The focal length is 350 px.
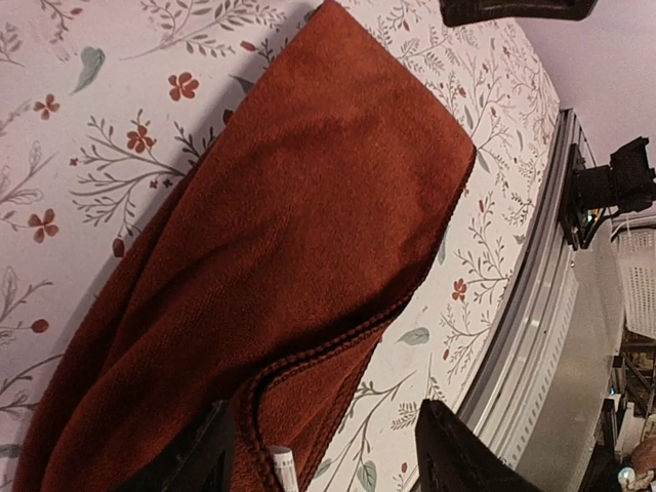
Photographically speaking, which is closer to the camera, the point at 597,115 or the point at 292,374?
the point at 292,374

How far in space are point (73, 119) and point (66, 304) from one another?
8.2 cm

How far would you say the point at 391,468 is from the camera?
0.198 meters

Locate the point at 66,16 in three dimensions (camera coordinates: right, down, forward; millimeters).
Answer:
(-132, -114, 118)

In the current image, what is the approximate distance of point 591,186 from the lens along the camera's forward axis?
15.59 inches

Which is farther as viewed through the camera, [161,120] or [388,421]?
[388,421]

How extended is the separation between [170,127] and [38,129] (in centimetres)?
6.4

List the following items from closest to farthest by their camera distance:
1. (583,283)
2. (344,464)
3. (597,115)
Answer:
(344,464) < (583,283) < (597,115)

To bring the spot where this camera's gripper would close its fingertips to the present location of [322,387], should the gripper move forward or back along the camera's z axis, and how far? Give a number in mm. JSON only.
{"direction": "forward", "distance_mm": 60}

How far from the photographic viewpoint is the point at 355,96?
188mm

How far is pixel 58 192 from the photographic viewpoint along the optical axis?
0.389ft

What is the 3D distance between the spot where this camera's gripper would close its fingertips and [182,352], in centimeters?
6.6

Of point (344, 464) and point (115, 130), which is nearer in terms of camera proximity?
point (115, 130)

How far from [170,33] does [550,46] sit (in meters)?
0.608

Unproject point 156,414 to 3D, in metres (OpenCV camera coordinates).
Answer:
(-0.067, 0.069, 0.117)

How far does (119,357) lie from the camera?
0.116m

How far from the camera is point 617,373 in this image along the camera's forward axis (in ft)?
1.925

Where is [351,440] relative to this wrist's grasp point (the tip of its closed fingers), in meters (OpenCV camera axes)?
(0.015, 0.066, 0.090)

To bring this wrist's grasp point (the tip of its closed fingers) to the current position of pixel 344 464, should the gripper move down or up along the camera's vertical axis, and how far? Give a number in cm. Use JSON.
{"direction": "down", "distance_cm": 8.2}

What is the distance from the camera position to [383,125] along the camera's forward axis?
207 millimetres

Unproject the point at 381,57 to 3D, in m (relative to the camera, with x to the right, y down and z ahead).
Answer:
(0.038, -0.121, 0.207)

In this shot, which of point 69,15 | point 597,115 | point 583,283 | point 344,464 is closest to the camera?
point 69,15

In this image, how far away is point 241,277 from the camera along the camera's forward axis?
14.6 cm

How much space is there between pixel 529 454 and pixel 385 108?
1.319 feet

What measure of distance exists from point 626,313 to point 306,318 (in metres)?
0.960

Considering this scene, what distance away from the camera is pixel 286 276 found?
16.1cm

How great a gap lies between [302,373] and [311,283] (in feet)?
0.145
